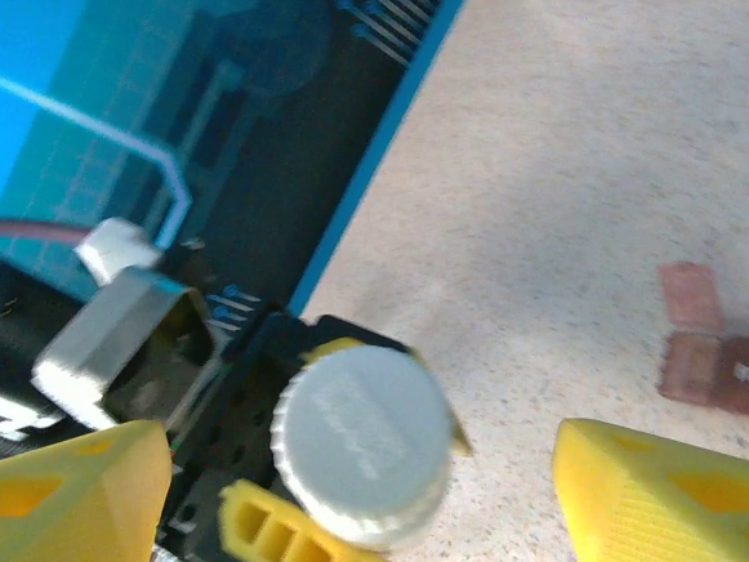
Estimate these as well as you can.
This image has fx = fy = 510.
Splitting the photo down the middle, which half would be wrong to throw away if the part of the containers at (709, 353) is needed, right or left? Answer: right
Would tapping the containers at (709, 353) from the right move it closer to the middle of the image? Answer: yes
